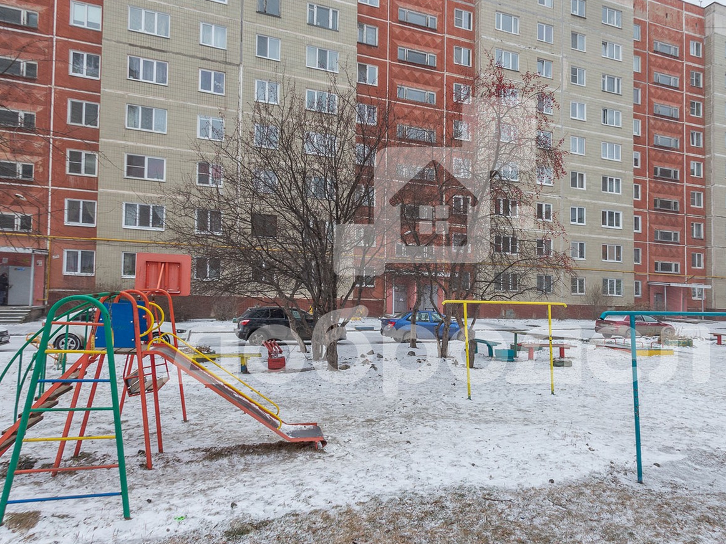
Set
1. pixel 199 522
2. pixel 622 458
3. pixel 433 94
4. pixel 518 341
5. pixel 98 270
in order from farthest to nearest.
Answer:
pixel 433 94 > pixel 98 270 > pixel 518 341 > pixel 622 458 > pixel 199 522

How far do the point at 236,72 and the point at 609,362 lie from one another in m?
24.7

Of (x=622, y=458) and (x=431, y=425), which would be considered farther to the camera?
(x=431, y=425)

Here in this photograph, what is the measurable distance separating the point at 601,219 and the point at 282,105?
100 feet

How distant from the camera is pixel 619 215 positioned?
37039 mm

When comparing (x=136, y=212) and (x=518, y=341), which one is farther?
(x=136, y=212)

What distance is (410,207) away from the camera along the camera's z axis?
13.1 metres

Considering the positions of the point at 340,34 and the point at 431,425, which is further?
the point at 340,34

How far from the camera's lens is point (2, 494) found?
5.08 metres

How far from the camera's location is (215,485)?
5.95 m

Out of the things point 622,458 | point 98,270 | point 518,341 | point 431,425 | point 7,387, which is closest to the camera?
point 622,458

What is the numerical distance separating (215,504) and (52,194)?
88.8ft

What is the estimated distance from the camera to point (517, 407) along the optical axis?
928cm

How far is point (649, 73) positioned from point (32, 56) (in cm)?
4067

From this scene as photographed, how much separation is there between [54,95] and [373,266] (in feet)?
76.4

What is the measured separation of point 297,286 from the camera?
505 inches

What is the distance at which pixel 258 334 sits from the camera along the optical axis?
1913 cm

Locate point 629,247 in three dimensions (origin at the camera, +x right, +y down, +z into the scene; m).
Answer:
(20.12, -1.89, 37.11)

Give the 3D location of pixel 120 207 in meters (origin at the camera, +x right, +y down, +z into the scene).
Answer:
(-12.08, -3.39, 28.71)

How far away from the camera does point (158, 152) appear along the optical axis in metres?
29.1

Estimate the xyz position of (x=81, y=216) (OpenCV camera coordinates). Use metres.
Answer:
(-13.82, -2.87, 28.59)

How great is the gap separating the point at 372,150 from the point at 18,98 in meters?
22.7

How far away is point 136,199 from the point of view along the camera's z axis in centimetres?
2871
